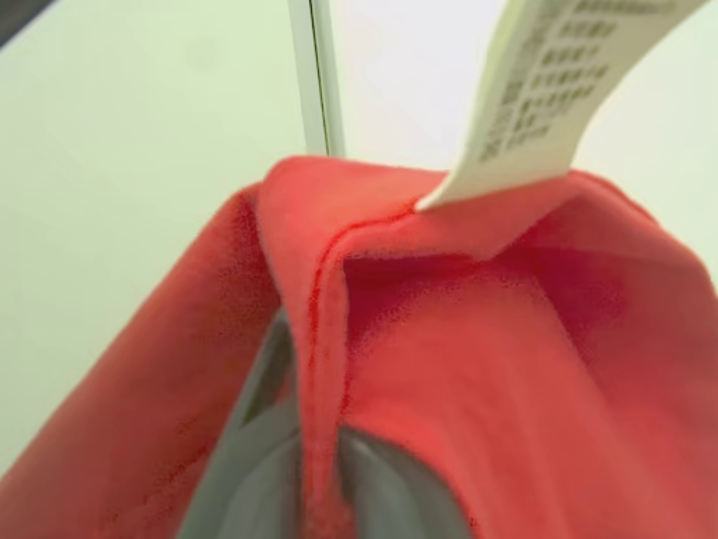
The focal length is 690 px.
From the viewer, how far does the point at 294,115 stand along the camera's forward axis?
837 millimetres

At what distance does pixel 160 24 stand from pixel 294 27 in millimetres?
195

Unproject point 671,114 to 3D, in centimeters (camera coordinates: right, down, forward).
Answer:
(25.0, -12.5, 55.7)

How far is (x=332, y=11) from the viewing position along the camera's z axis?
0.82 metres

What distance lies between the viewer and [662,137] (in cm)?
56.7

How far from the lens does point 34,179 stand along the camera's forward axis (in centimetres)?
61.9

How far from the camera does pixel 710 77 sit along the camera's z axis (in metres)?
0.53

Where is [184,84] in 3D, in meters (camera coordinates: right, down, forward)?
(-0.181, -0.190, 0.717)

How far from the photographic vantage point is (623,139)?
1.943 ft

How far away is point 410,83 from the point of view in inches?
29.87

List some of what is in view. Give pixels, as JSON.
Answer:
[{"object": "white care tag", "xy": [577, 72]}, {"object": "red garment", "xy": [577, 375]}]

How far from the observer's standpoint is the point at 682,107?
21.63 inches
